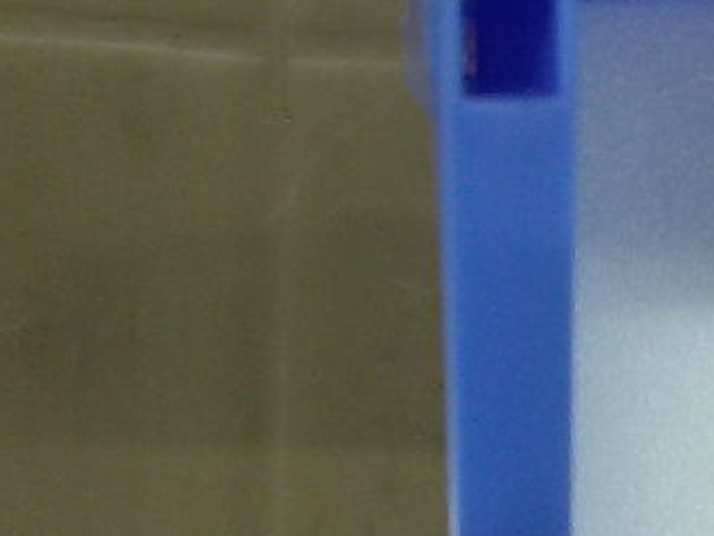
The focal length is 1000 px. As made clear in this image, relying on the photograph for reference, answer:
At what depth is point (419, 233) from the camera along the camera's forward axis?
0.363 m

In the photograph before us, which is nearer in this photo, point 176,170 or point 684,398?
point 684,398

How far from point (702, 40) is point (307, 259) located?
185 mm

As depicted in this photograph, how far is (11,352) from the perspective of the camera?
38.5 centimetres

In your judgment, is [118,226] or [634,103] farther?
[118,226]

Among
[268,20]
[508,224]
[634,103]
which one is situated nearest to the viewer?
[508,224]

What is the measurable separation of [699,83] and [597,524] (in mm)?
104

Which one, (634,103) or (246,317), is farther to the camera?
(246,317)

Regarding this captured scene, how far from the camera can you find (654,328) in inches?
8.85

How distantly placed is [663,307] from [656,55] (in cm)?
5.6

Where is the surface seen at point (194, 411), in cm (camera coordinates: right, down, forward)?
(-6.1, 5.4, 38.3)

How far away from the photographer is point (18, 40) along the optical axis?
1.196ft

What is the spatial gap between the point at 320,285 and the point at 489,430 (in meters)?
0.278

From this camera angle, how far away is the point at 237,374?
14.91 inches

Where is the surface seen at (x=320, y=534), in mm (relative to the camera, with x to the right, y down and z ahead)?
(-14, 103, 388)

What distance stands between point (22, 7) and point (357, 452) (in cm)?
19.7

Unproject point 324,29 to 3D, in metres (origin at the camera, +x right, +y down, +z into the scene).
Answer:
(-0.011, -0.082, 0.354)

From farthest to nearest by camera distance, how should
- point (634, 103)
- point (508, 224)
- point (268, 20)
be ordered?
point (268, 20)
point (634, 103)
point (508, 224)

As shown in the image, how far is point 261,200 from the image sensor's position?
1.202 feet

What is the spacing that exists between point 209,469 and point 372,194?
0.123 metres

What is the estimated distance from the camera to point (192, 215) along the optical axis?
0.370 meters

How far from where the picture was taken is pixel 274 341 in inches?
14.78

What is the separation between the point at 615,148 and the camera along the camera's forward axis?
0.219m
